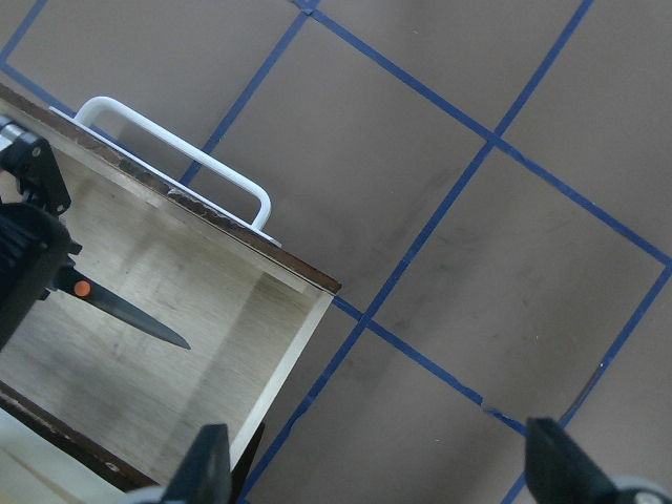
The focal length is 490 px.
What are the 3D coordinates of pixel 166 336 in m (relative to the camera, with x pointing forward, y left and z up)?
(0.349, 0.126, -0.063)

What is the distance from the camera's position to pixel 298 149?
52.2 cm

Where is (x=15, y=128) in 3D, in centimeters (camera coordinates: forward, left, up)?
(24.2, 16.4, 6.0)

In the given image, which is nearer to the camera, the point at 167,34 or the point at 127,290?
the point at 127,290

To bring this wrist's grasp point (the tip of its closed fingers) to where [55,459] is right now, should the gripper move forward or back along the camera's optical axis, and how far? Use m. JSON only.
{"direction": "forward", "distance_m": 0.148}

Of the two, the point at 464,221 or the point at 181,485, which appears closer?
the point at 181,485

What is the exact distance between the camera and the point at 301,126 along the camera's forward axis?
0.521 m

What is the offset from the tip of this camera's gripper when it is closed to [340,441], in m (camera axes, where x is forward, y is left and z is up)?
(0.363, 0.012, -0.147)

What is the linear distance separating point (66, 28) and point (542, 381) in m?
0.639

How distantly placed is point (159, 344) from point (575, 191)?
0.442 meters

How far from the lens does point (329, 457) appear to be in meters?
0.522

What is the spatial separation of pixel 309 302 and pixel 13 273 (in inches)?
8.68

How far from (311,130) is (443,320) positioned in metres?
0.249

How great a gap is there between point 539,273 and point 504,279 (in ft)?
0.124

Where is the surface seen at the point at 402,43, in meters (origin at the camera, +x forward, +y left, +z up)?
(0.520, -0.065, 0.220)

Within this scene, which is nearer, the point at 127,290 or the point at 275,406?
the point at 127,290

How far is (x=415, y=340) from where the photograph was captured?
20.54 inches

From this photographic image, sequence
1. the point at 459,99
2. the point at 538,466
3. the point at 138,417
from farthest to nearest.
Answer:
the point at 459,99
the point at 138,417
the point at 538,466

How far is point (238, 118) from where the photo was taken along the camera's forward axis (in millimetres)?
522

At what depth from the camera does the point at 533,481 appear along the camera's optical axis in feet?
0.458

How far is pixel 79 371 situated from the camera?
15.63 inches

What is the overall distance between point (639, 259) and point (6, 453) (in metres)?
0.586

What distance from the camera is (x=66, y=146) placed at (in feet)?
1.189

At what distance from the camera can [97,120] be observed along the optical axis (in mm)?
522

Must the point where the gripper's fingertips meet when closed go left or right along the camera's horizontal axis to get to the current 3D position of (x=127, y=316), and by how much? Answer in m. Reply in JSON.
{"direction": "left", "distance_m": 0.156}

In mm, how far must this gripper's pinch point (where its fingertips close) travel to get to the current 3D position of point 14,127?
229

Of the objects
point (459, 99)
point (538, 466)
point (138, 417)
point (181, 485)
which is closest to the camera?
point (181, 485)
